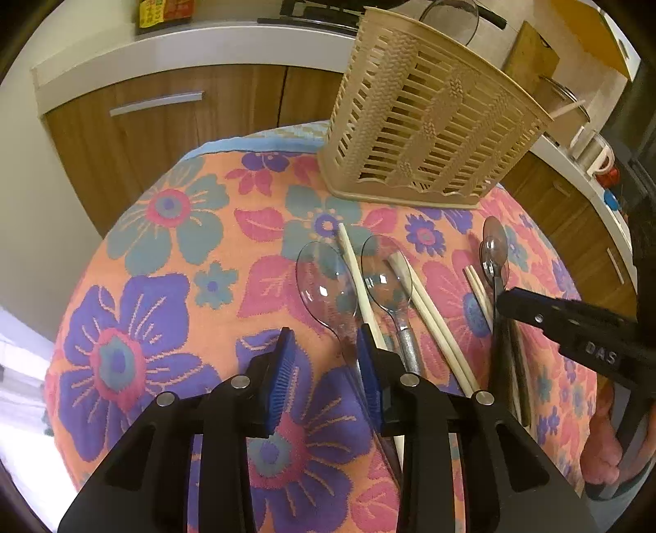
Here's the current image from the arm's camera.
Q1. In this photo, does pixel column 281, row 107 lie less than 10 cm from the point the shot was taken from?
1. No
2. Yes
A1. 1

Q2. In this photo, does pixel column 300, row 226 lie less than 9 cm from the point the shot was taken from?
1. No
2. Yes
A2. 1

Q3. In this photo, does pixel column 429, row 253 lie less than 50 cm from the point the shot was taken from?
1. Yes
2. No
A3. 1

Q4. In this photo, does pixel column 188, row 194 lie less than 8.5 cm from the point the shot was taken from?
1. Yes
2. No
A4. 2

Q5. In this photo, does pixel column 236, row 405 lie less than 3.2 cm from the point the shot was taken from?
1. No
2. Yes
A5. 1

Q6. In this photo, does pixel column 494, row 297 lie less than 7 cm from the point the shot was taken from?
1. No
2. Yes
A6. 1

